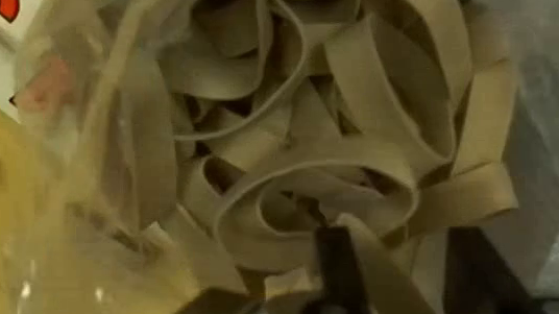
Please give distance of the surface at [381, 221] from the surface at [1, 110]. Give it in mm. approximately 211 millimeters
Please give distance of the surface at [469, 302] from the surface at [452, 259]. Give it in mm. approximately 15 millimeters
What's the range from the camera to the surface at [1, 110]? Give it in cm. approximately 34.5 centimeters
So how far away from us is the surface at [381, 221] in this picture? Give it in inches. approximately 8.0 inches
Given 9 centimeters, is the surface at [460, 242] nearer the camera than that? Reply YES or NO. NO
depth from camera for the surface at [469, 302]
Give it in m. approximately 0.140 meters
